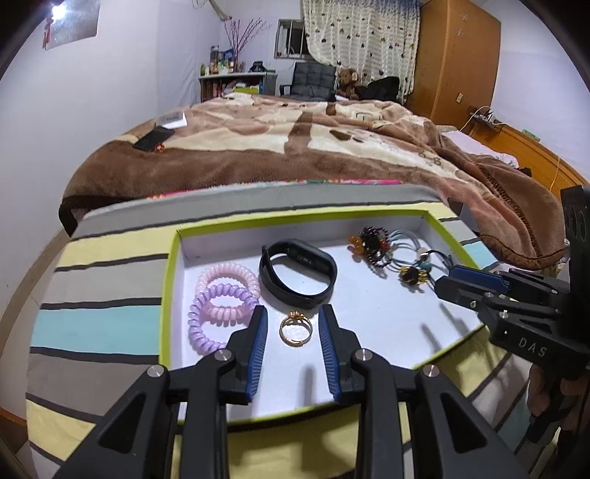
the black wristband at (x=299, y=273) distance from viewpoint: 19.5 cm
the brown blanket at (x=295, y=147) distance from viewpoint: 59.5 cm
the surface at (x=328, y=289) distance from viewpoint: 16.8 cm
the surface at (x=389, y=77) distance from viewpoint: 169.0 cm
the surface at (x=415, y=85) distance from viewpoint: 157.4 cm
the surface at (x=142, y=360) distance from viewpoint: 12.4 cm
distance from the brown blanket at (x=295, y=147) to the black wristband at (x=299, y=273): 51.0 cm
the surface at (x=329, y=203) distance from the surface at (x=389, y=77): 248.3 cm
